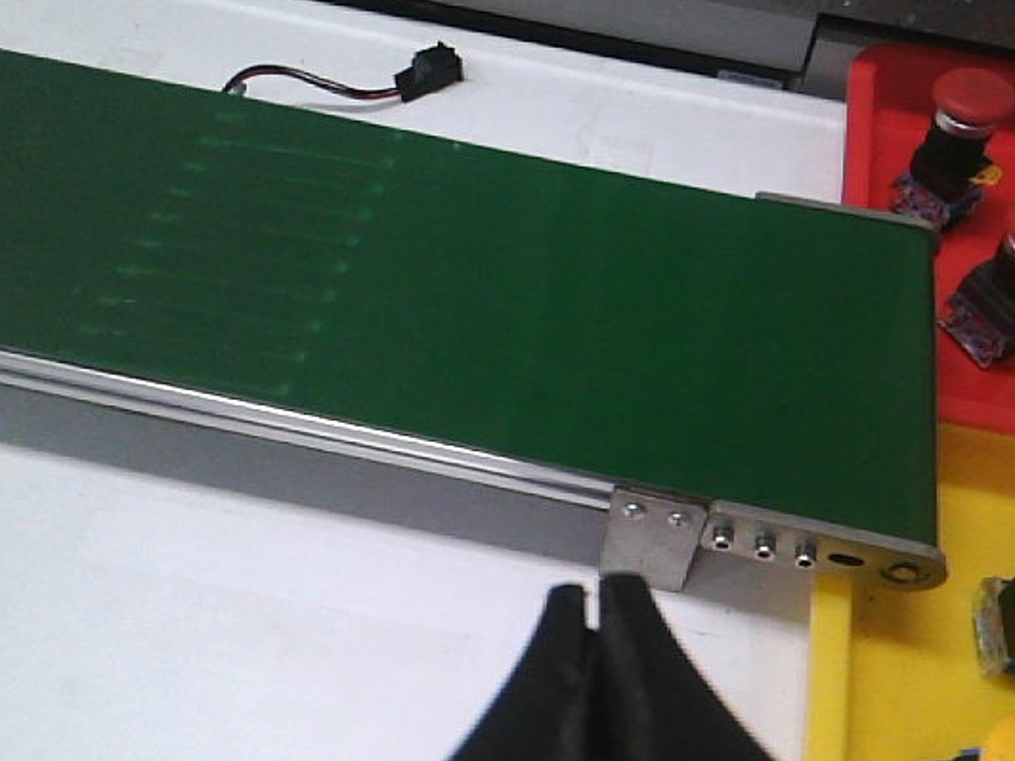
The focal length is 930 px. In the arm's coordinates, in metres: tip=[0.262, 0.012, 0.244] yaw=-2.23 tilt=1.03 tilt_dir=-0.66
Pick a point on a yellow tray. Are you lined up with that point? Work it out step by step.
Yellow tray: at (903, 696)
Spot straight below the gripper: below the image
Gap right in the image ≈ 0.111 m
Gap up in the image ≈ 0.080 m
Image right, in the arm's axes = (cos(yaw), sin(yaw)) = (cos(-2.23), sin(-2.23)) = (-0.612, -0.790)
Image up, in the arm's axes = (-sin(yaw), cos(yaw)) = (0.790, -0.612)
Move = gap right × image right + gap up × image up = 0.111 × (-0.612, -0.790) + 0.080 × (0.790, -0.612) = (-0.005, -0.137) m
Target = tip + move = (0.262, 0.012) + (-0.005, -0.137) = (0.257, -0.125) m
Distance to move = √((-0.005)² + (-0.137)²) = 0.137 m
Lined up (within 0.02 m)? 0.137 ≥ 0.02, so no
